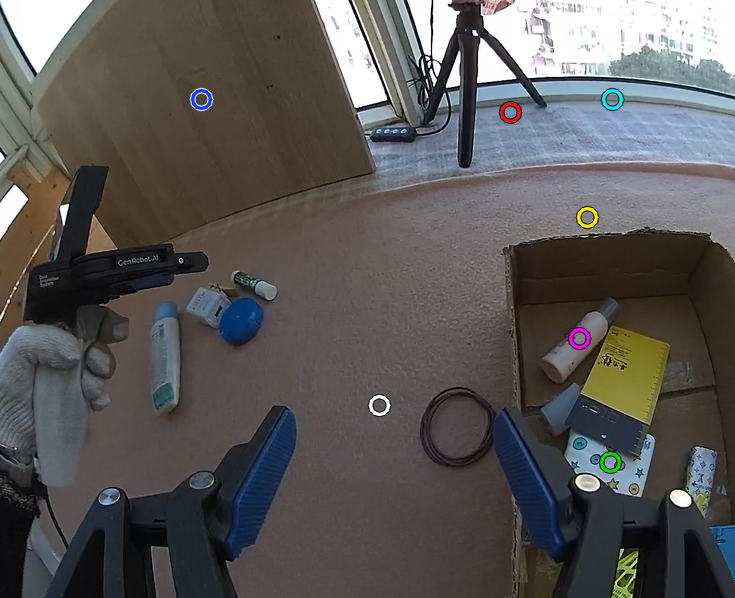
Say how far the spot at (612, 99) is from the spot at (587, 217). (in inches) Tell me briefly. Estimated: 12.0 in.
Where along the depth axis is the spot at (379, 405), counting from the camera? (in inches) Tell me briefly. Looks like 9.5 in.
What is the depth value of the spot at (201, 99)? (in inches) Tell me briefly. Close to 14.2 in.
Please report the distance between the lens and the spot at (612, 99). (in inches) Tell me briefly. It's 14.4 in away.
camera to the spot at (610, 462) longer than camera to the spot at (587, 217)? No
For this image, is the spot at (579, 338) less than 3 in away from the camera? No
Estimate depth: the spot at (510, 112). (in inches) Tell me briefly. Around 16.2 in.
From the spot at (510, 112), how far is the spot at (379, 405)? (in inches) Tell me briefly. About 17.0 in apart.
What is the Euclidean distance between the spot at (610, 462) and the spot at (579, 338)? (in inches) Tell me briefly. I'd say 3.2 in.
